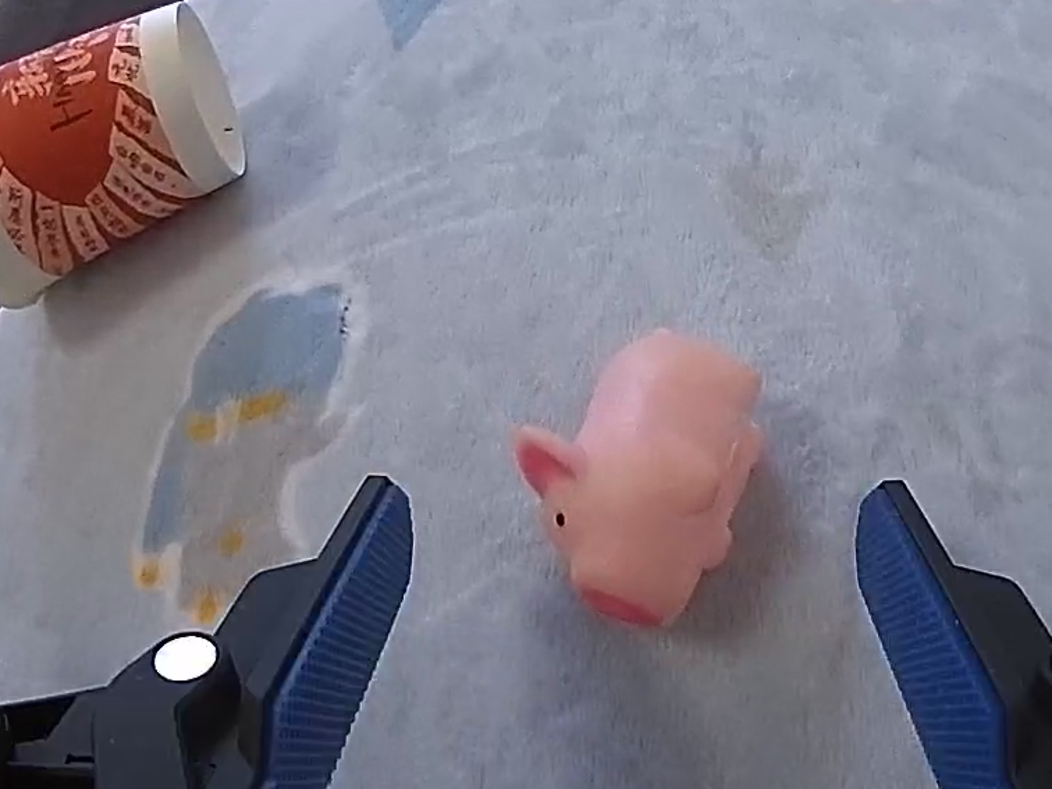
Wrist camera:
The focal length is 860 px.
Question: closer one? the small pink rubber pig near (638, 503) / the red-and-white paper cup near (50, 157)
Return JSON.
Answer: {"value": "small pink rubber pig"}

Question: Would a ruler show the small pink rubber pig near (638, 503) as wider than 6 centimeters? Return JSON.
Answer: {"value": false}

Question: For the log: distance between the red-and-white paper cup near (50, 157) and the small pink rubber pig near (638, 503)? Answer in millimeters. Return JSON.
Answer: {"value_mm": 171}

